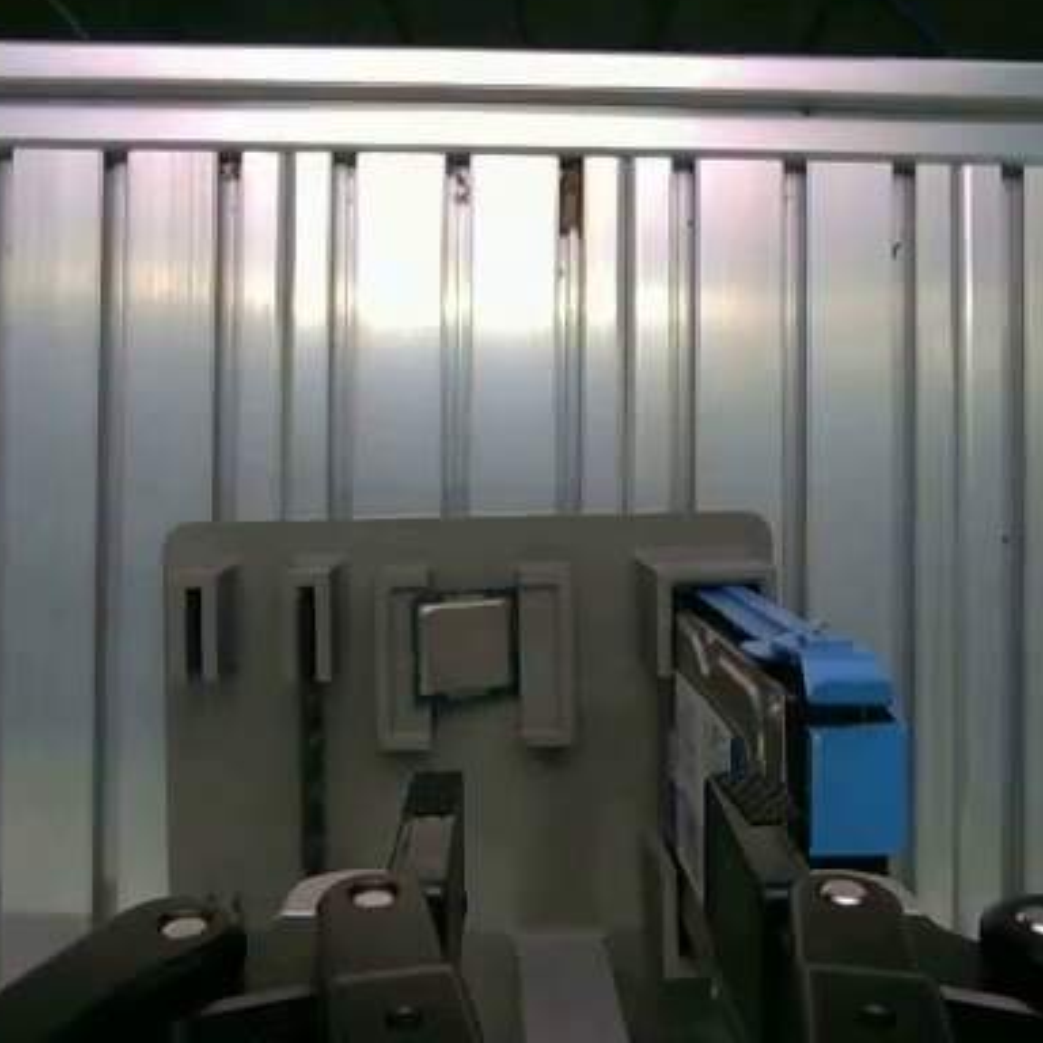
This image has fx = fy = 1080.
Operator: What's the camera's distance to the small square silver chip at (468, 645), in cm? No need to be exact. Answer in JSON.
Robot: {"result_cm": 36}
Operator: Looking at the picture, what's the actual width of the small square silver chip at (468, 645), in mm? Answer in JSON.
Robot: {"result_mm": 32}
